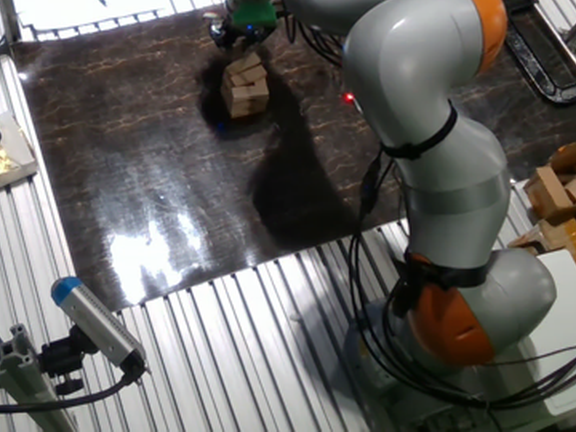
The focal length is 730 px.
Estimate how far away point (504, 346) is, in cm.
95.4
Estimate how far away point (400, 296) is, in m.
1.006
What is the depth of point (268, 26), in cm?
146.4
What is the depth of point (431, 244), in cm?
95.2
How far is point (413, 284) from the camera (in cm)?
97.7
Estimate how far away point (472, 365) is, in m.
0.960
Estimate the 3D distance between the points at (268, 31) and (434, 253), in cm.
66.3
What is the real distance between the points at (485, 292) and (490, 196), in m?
0.128
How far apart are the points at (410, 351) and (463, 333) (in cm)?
8.6
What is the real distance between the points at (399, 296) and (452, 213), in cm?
15.7
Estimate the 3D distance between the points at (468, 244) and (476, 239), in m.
0.012
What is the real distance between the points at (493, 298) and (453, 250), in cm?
8.6
